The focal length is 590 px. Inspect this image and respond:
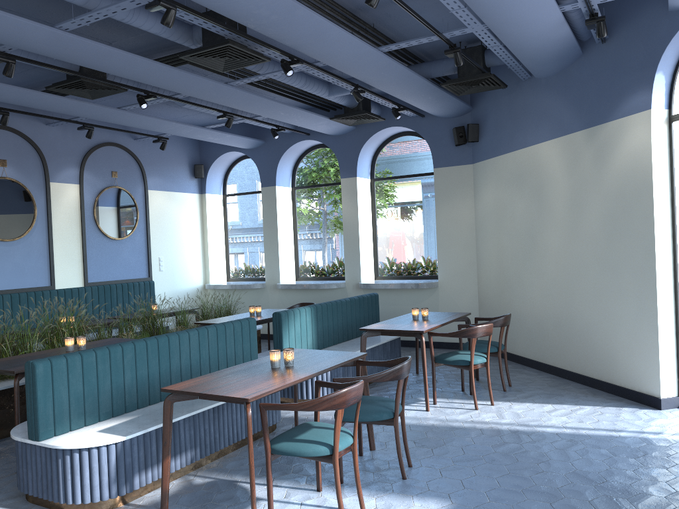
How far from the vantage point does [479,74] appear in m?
6.58

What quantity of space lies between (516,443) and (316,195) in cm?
654

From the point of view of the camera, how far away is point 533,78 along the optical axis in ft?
22.6

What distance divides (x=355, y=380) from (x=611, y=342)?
326cm

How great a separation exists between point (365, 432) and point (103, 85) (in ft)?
15.1

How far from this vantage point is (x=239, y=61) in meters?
5.60

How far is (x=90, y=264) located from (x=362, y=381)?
22.1ft

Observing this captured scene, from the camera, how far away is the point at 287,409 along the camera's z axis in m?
3.27

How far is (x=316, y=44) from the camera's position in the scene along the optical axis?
17.1 feet

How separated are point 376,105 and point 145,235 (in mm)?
4372

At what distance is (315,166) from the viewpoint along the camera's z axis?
1034cm

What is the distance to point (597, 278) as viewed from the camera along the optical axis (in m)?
5.99

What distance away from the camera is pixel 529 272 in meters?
7.16

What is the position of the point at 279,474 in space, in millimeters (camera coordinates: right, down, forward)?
(-422, 1546, 4134)

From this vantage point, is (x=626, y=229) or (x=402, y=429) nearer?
(x=402, y=429)

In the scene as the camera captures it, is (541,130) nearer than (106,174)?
Yes

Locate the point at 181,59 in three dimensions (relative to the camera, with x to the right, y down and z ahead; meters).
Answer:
(-1.81, -2.23, 6.73)

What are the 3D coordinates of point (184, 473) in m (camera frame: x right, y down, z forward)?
(-1.10, 1.56, 4.19)

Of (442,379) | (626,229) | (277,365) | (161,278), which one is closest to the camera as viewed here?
(277,365)

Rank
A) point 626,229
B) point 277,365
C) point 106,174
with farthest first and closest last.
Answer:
point 106,174 > point 626,229 > point 277,365

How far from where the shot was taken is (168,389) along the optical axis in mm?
3595

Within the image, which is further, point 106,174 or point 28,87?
point 106,174

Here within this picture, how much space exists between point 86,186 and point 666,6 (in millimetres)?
7740
